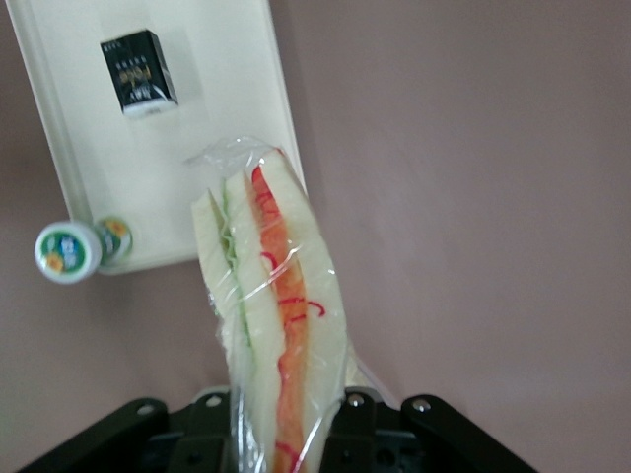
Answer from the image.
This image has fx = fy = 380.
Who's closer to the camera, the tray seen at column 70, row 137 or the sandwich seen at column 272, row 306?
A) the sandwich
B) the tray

A

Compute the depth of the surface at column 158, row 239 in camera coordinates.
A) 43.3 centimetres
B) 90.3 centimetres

A

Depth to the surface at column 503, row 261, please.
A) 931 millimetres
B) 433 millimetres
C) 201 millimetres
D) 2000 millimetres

B

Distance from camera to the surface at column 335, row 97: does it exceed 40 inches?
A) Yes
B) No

B

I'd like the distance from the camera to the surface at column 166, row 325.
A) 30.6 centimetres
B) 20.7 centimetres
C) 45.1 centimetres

C

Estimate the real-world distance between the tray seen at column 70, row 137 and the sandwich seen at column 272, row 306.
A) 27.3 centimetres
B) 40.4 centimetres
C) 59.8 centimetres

B

